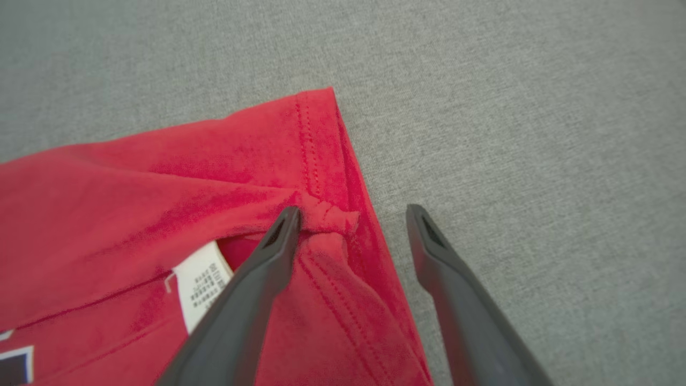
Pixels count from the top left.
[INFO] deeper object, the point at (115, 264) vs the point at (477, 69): The point at (477, 69)
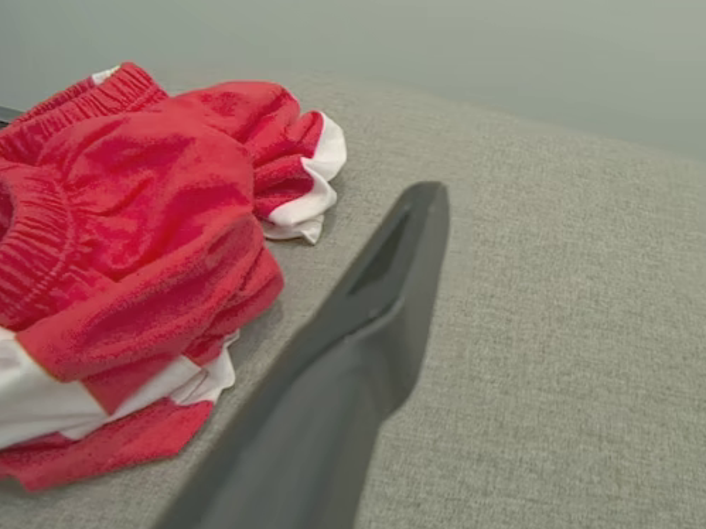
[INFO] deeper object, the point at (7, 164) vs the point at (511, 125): The point at (511, 125)
